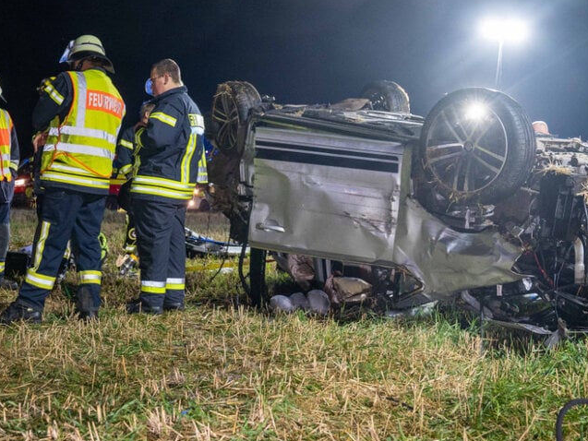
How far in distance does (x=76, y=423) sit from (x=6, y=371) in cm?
94

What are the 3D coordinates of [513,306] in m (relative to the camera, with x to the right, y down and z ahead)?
(1.63, 0.64, 4.59)

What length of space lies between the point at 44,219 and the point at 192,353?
160 centimetres

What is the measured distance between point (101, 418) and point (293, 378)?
0.97m

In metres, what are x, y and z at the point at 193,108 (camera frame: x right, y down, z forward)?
(-0.81, -0.90, 5.06)

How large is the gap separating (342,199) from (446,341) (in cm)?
125

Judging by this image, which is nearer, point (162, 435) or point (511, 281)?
point (162, 435)

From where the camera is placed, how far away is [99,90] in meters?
4.60

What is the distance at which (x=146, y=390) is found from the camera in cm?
302

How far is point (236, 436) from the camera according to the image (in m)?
2.46

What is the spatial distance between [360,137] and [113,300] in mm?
2560

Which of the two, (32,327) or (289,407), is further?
(32,327)

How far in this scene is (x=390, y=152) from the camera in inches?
172

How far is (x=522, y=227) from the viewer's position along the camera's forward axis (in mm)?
4128

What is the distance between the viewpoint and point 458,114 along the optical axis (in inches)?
160

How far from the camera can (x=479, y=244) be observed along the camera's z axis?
4.18 meters

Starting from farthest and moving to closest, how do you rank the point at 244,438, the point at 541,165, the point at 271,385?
the point at 541,165
the point at 271,385
the point at 244,438

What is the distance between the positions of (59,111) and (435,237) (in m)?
2.76

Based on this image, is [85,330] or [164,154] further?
[164,154]

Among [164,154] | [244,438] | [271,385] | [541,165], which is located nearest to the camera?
[244,438]

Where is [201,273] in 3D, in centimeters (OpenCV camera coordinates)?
(-93, 54, 649)

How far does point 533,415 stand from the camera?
271 centimetres

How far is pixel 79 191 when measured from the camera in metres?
4.53
